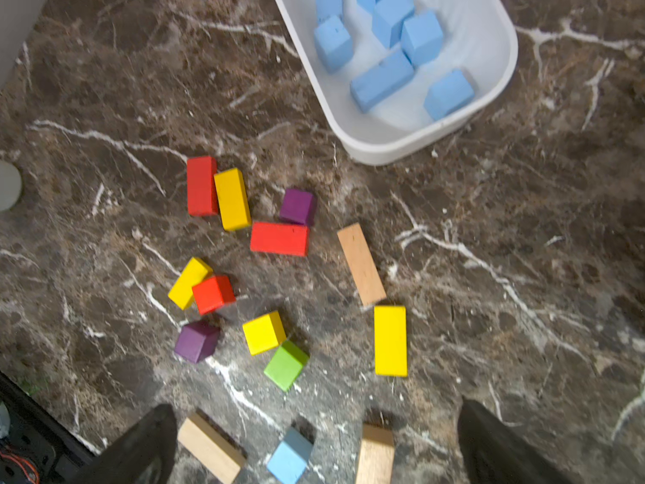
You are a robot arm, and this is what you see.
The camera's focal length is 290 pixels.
Q: What direction should the gripper shift laterally to get closer to the glossy white plastic tub at (x=379, y=135)?
A: right
Q: Would the green cube at (x=285, y=367) remain out of reach after the fingertips travel 0.3 m straight toward it?
A: No.
Q: For the glossy white plastic tub at (x=379, y=135) to reach the green cube at (x=285, y=367), which vertical direction in the image does it need to move?
A: down
Q: moving the gripper 0.21 m forward: do the fingertips end up past the glossy white plastic tub at (x=379, y=135)?
A: No.
